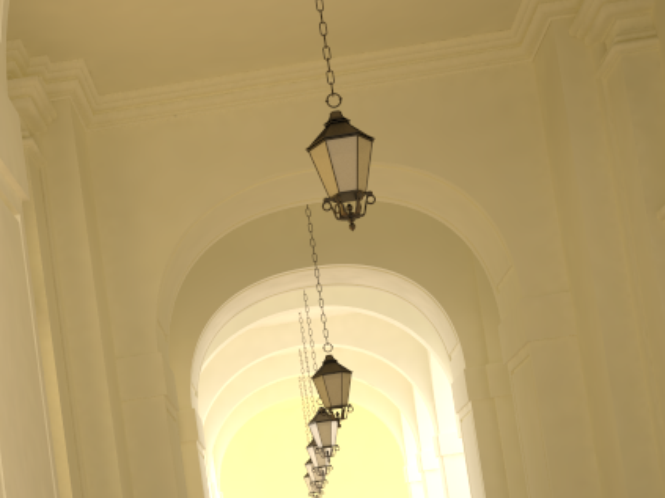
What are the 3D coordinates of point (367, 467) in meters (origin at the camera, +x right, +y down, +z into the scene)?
(1.04, 6.30, 39.80)

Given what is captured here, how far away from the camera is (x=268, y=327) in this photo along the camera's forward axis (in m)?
27.4

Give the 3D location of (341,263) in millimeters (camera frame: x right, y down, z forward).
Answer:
(116, 201, 18437)

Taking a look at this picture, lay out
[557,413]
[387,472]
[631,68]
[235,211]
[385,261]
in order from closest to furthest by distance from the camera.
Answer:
[631,68] → [557,413] → [235,211] → [385,261] → [387,472]

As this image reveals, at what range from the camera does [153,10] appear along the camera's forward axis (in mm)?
12254

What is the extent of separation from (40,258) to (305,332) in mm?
15663

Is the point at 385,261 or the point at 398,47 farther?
the point at 385,261

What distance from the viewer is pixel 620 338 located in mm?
12679

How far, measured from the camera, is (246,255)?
60.5 ft

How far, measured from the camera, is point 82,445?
1233 cm

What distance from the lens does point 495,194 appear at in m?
14.0

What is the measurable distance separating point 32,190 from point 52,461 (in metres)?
6.21

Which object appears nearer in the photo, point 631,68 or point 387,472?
point 631,68

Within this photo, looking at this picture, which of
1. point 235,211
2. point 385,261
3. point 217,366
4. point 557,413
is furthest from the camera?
point 217,366

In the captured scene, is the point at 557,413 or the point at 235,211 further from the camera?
the point at 235,211

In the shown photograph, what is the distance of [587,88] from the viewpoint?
1321 centimetres

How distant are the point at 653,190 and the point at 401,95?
9.96 feet

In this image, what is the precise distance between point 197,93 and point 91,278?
7.82ft

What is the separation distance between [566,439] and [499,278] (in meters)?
2.05

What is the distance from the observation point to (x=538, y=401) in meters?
13.6

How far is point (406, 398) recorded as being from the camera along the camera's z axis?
3100 cm

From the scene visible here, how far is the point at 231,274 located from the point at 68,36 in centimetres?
638

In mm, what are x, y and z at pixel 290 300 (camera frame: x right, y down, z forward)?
(-721, 883, 23629)
